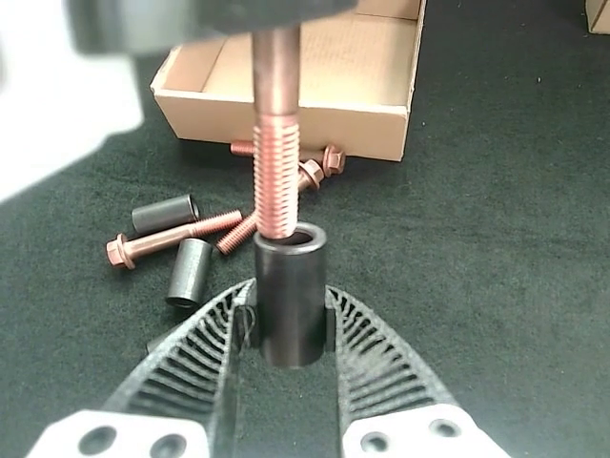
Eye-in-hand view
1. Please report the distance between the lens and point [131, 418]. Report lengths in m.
0.076 m
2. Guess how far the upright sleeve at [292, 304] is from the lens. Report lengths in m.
0.114 m
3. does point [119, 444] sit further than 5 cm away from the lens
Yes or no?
Yes
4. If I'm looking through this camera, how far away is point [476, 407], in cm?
19.0 cm
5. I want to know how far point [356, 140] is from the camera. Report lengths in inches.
10.4 in
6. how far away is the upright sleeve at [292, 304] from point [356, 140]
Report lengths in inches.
6.8 in
